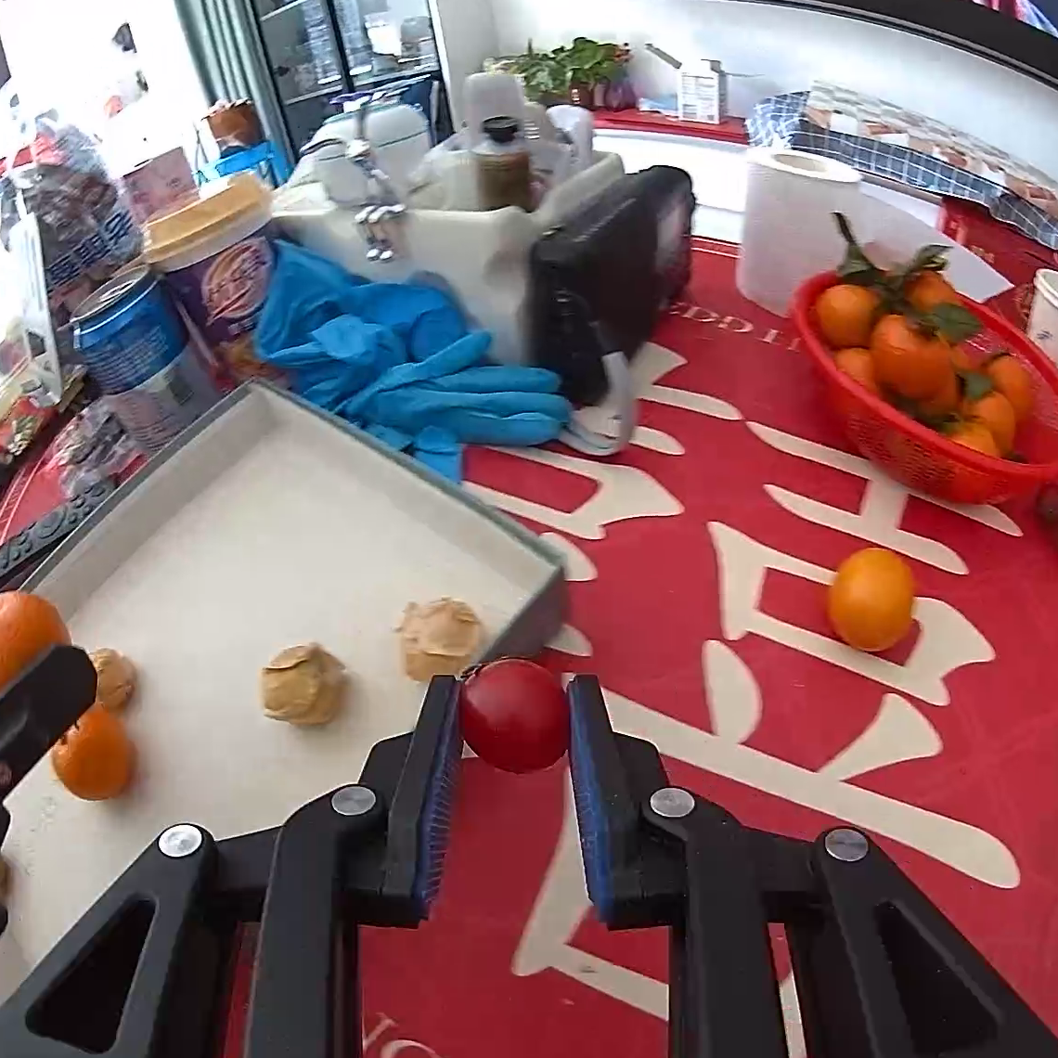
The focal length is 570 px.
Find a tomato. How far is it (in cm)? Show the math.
Location: (511, 704)
Edges: (514, 659), (514, 772)
Span in the image = 772 - 659 = 113 px
True span ≈ 2.4 cm
Distance from the camera = focal length * true span / span in the image = 570 * 2.4 / 113 = 12.1 cm
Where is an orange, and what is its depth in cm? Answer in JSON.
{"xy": [872, 591], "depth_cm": 16.6}
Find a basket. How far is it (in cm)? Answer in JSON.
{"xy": [914, 453], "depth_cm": 19.4}
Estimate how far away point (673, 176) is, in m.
0.277
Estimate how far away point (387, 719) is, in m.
0.189
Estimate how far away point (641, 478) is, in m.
0.248
